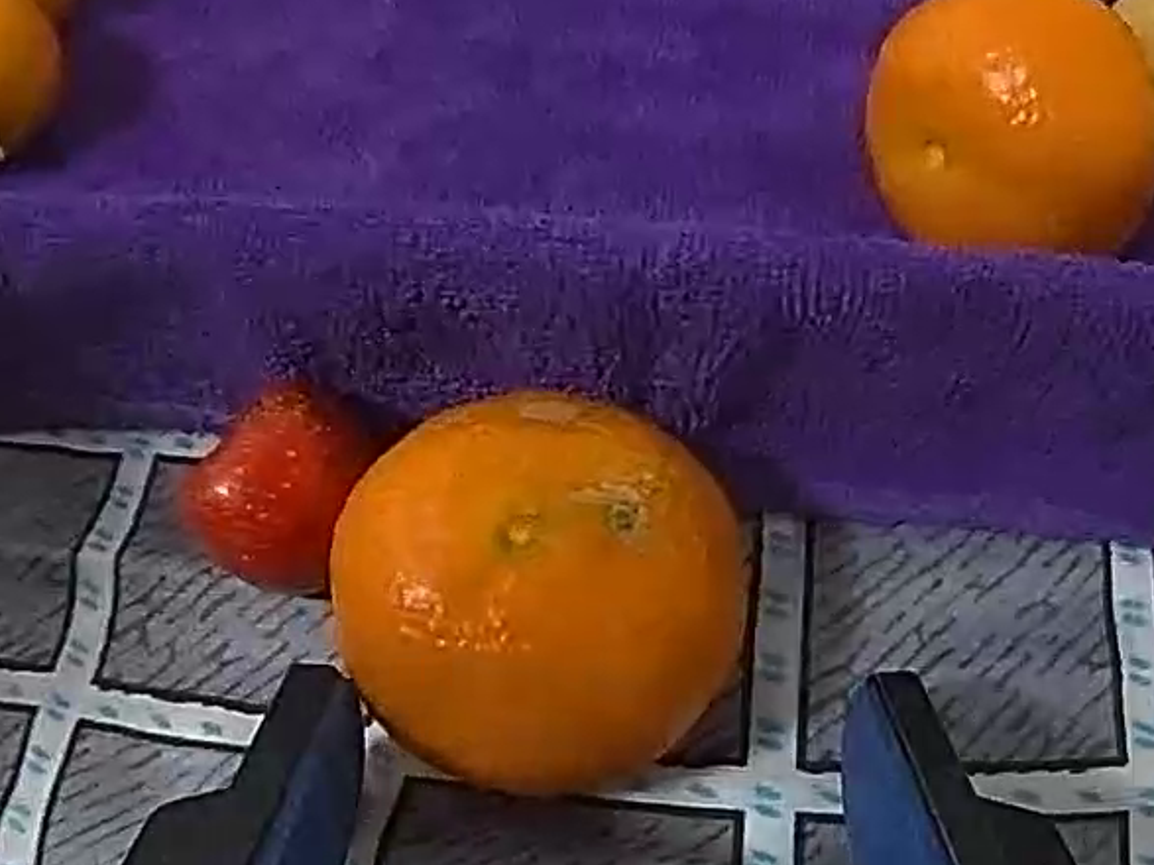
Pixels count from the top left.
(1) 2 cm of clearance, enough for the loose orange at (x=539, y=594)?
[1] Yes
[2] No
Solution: [2]
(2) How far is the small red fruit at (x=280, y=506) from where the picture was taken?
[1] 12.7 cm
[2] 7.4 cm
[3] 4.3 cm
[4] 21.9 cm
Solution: [1]
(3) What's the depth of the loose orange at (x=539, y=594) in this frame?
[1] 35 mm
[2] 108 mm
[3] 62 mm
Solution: [2]
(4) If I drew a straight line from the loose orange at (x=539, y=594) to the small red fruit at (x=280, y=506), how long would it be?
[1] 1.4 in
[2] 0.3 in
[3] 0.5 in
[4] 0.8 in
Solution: [1]
